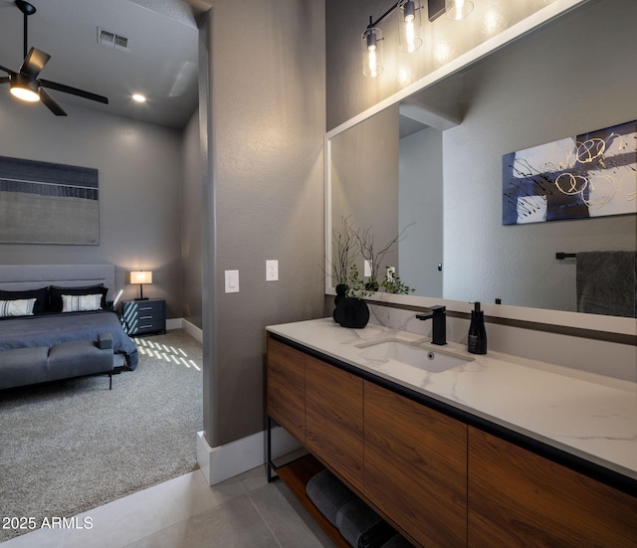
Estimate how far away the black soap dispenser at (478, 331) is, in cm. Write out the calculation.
Edge pixels: (477, 301), (476, 354)
Real size ≈ 20.7 cm
Apparent size = sqrt((477 - 476)^2 + (354 - 301)^2) = 53 px
Focal length ≈ 320 px
Depth = focal length * real size / apparent size = 320 * 20.7 / 53 = 125.0 cm
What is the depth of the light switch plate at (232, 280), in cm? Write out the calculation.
Edge pixels: (231, 269), (232, 293)
Real size ≈ 13.1 cm
Apparent size = sqrt((232 - 231)^2 + (293 - 269)^2) = 24 px
Depth = focal length * real size / apparent size = 320 * 13.1 / 24 = 174.7 cm
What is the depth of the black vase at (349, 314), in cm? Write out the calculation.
Edge pixels: (333, 313), (369, 313)
Real size ≈ 19.5 cm
Apparent size = 369 - 333 = 36 px
Depth = focal length * real size / apparent size = 320 * 19.5 / 36 = 173.3 cm
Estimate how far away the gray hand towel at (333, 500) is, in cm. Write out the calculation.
Edge pixels: (324, 469), (335, 525)
Real size ≈ 26.7 cm
Apparent size = sqrt((335 - 324)^2 + (525 - 469)^2) = 57 px
Depth = focal length * real size / apparent size = 320 * 26.7 / 57 = 149.9 cm
